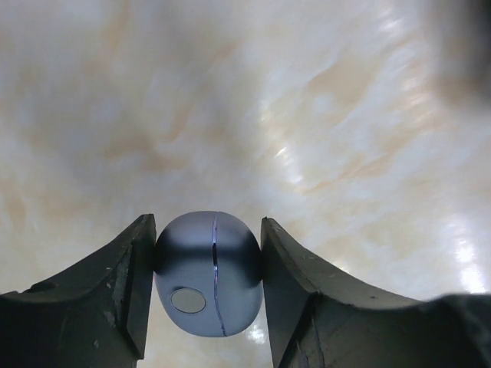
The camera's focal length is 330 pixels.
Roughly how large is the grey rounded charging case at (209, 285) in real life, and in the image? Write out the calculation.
Actual span ≈ 5.5 cm
Edge pixels: (209, 211), (209, 336)
Span in pixels = 336 - 211 = 125 px
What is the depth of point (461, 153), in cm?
18.9
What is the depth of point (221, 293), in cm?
13.0
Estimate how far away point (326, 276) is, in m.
0.090
